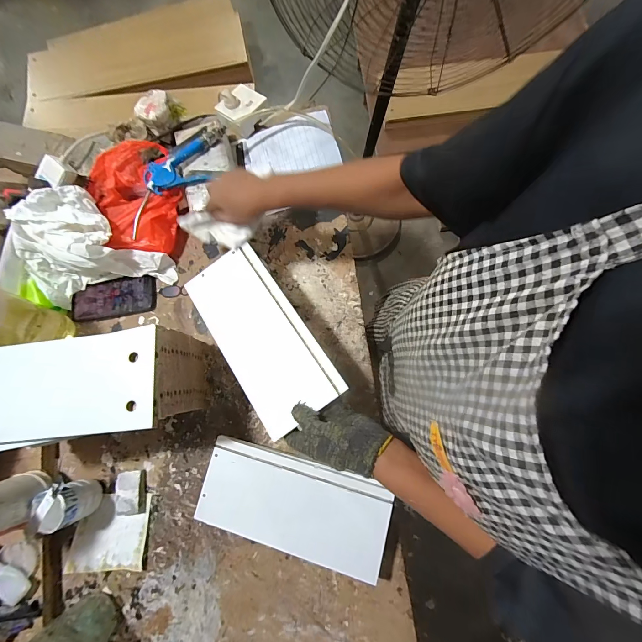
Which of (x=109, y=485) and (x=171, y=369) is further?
(x=109, y=485)

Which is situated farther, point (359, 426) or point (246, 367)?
point (246, 367)

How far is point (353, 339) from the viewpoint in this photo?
584 millimetres

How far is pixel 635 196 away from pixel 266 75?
1.98 metres

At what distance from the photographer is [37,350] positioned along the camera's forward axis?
1.426ft

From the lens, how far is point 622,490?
0.15 meters

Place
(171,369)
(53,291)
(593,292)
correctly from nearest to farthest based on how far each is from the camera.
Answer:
(593,292), (171,369), (53,291)

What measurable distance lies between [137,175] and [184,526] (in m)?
0.67

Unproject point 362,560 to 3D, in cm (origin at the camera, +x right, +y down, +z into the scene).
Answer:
(6.1, 34.9, 46.0)

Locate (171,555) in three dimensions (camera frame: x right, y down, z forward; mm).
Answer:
(-253, 398, 535)

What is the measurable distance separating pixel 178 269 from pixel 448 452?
0.60 meters

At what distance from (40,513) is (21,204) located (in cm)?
51.6

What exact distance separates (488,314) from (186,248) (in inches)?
24.26

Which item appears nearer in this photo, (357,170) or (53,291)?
(357,170)

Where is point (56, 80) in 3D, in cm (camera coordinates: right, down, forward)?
(-99.9, -91.1, 119.4)

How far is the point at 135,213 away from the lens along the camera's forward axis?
1.994 ft

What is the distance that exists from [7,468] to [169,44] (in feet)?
5.37

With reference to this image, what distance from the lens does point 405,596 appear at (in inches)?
19.32

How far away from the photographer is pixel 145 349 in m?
0.43

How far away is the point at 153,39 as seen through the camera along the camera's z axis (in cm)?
131.4

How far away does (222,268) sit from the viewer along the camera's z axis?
1.733ft

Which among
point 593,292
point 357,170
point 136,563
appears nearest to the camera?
point 593,292

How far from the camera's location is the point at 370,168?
0.40 m
